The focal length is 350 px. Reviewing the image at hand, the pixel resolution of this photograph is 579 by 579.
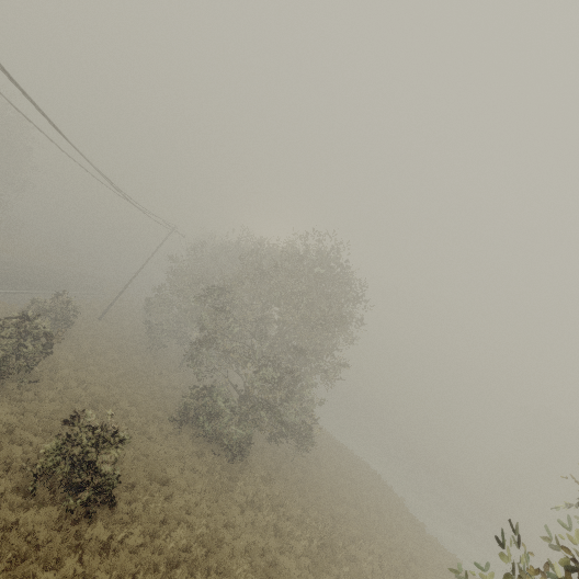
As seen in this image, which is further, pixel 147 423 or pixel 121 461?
pixel 147 423

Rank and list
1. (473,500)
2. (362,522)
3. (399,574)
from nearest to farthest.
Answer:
1. (399,574)
2. (362,522)
3. (473,500)

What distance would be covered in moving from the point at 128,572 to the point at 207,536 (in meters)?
3.98

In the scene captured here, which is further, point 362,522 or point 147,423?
point 362,522

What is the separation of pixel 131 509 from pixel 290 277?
47.5 feet

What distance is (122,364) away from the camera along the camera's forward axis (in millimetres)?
26296

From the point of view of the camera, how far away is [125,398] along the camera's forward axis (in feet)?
69.1

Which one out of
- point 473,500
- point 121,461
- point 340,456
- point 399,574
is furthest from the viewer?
point 473,500

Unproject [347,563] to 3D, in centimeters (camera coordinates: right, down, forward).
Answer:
(279, 1330, 1755)

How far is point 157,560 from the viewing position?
448 inches

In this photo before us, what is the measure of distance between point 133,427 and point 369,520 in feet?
53.1

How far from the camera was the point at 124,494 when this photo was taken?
13.5 m

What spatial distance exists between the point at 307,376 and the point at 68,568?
58.3 ft

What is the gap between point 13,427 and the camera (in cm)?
1369

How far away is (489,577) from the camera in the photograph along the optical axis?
4.47 metres

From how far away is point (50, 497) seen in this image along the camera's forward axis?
11.6 m

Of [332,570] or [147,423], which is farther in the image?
[147,423]

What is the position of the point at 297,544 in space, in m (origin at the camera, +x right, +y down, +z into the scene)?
(0.35, 11.23, 15.89)

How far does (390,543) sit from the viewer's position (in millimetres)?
21771

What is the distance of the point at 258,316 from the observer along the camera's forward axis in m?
24.5
